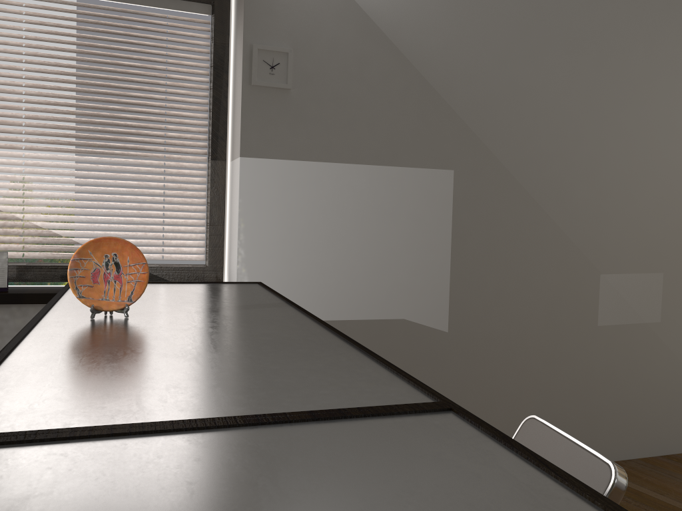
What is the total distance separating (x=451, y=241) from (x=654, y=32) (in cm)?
174

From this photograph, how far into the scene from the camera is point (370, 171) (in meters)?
2.88

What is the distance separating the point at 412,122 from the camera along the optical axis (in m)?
2.93

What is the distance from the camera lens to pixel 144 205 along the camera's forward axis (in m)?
2.86

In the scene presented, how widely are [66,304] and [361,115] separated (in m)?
1.72

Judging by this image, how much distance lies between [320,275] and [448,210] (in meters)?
0.75

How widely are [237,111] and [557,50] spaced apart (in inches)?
68.8

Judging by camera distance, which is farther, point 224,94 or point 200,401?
point 224,94

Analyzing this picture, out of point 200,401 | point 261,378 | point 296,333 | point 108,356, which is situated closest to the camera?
point 200,401

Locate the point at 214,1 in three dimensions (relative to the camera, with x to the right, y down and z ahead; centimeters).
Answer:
(-61, -123, 285)

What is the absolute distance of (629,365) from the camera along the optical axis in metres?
3.50

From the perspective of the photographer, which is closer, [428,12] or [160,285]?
[160,285]

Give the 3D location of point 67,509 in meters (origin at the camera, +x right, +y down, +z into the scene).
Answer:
(-0.24, 0.22, 0.52)

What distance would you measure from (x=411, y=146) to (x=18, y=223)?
6.18 feet

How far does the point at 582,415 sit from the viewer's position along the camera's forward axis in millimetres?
3413

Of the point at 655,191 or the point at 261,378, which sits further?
the point at 655,191

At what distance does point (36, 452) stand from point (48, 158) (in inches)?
94.2

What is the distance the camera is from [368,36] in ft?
9.28

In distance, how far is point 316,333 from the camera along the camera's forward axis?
4.36ft

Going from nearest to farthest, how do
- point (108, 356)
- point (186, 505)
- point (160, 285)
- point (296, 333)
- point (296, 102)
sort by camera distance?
point (186, 505)
point (108, 356)
point (296, 333)
point (160, 285)
point (296, 102)

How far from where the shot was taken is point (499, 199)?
3126mm

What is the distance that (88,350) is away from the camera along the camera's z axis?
109 centimetres

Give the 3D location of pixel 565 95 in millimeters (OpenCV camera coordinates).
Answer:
(1221, -870, 3208)
